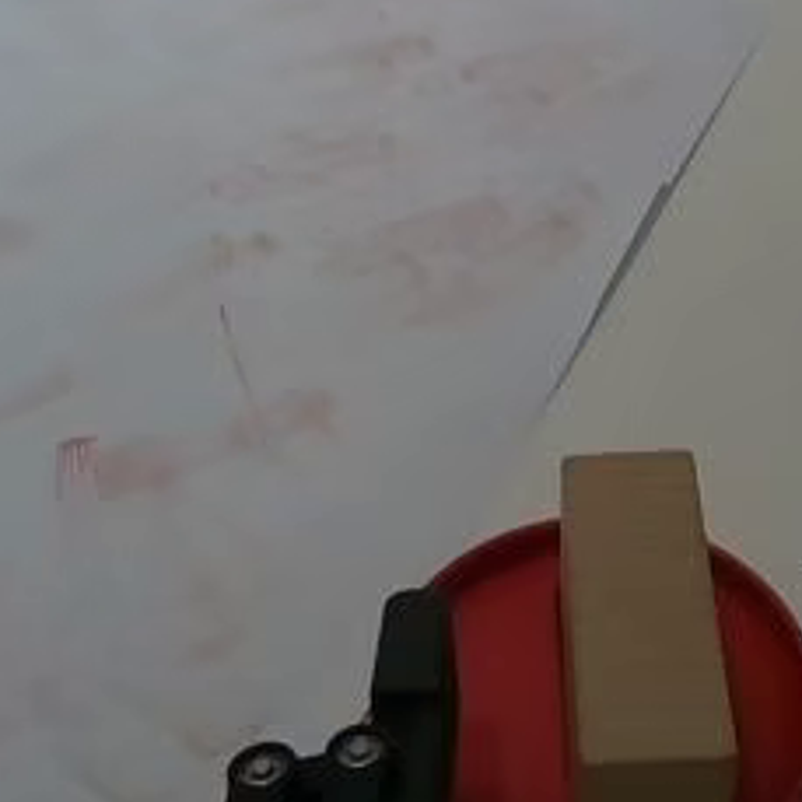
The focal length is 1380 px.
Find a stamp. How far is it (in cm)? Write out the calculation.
Pixel: (639, 663)
Opposite edges: (565, 672), (722, 660)
Apparent size = sqrt((722 - 565)**2 + (672 - 660)**2) = 157 px
Actual size ~ 1.9 cm
Distance = focal length * actual size / apparent size = 1380 * 1.9 / 157 = 16.7 cm
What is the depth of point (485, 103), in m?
0.321
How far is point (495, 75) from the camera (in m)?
0.330
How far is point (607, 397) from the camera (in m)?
0.253
